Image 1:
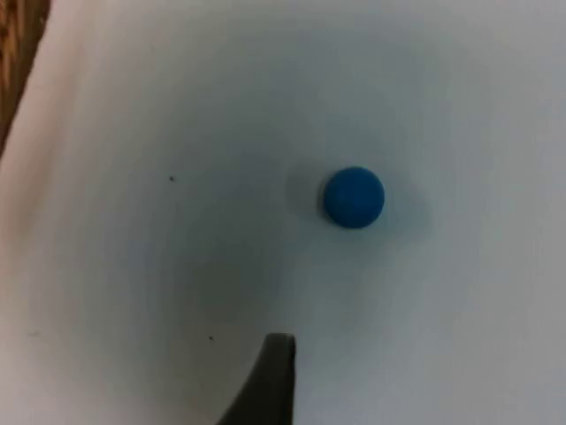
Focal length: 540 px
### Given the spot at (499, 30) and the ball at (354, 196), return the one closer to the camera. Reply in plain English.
In the comparison between the spot at (499, 30) and the ball at (354, 196), the closer to the camera is the ball at (354, 196).

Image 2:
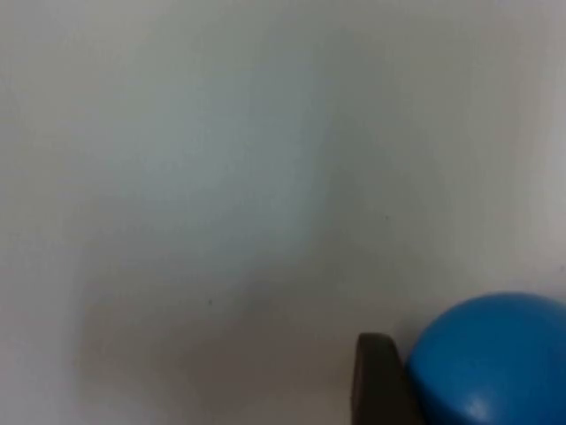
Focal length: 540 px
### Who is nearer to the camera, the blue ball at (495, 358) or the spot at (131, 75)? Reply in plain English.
Comparing how far the blue ball at (495, 358) and the spot at (131, 75) are from the camera, the nearer is the blue ball at (495, 358).

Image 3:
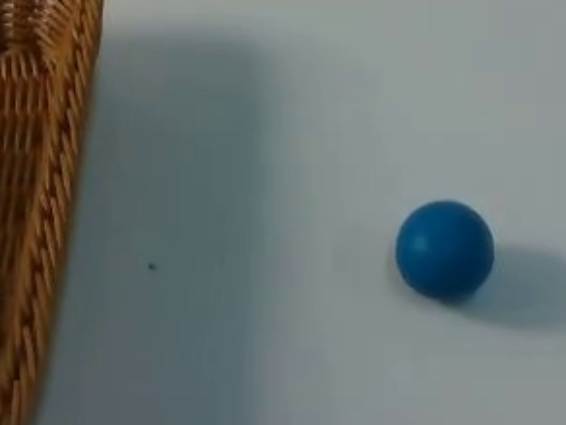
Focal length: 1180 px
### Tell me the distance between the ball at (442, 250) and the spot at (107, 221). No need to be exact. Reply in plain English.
The distance of the ball at (442, 250) from the spot at (107, 221) is about 160 mm.

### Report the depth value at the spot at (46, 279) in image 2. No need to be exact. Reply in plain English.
The estimated depth of the spot at (46, 279) in image 2 from the camera is 148 mm.

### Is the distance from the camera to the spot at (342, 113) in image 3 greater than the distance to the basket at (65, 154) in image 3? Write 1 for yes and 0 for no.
1

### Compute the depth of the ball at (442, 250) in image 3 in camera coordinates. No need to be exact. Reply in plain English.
Relative to the camera, the ball at (442, 250) in image 3 sits at a depth of 504 mm.

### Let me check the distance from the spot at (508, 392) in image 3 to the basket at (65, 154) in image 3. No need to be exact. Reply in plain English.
The estimated distance from the basket at (65, 154) in image 3 to the spot at (508, 392) in image 3 is 213 mm.

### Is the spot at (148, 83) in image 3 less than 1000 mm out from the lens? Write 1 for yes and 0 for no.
1

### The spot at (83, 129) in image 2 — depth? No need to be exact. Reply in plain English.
The depth of the spot at (83, 129) in image 2 is 141 mm.

